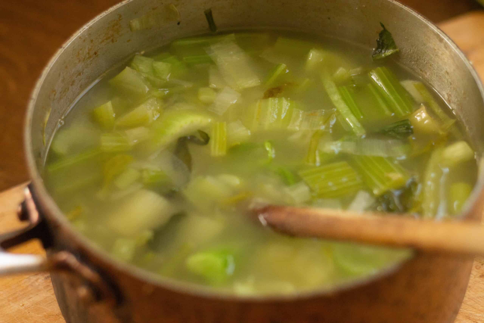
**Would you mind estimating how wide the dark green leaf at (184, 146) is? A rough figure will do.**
1 cm

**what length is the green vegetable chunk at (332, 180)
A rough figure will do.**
3 cm

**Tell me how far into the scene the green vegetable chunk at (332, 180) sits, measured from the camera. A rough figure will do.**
32 cm

